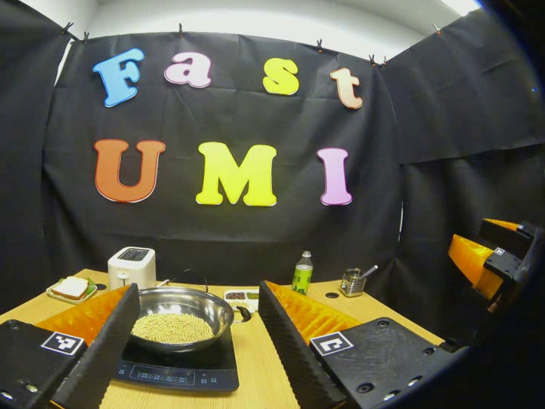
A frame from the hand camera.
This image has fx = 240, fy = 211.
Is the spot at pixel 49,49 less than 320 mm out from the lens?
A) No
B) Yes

A

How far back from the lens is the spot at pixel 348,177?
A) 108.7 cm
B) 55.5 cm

A

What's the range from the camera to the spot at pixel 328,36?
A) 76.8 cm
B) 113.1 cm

B

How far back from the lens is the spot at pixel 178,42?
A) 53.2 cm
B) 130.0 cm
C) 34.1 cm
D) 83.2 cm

D

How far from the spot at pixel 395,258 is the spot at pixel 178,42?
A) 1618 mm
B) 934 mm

A

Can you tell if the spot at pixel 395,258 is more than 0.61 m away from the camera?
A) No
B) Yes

B

